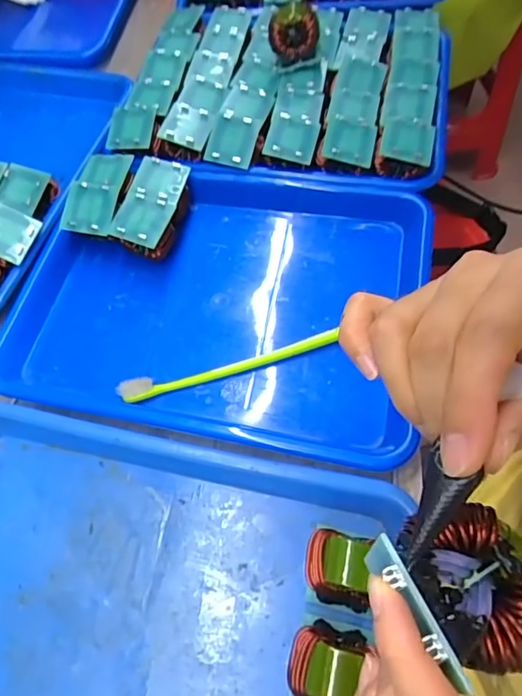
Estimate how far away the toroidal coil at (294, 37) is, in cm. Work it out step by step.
Endpoints: (291, 0), (291, 66)
Real size: about 6.2 cm
Size in the image = 66 - 0 = 66 px
Focal length: about 500 px
Depth = focal length * real size / size in the image = 500 * 6.2 / 66 = 47.0 cm
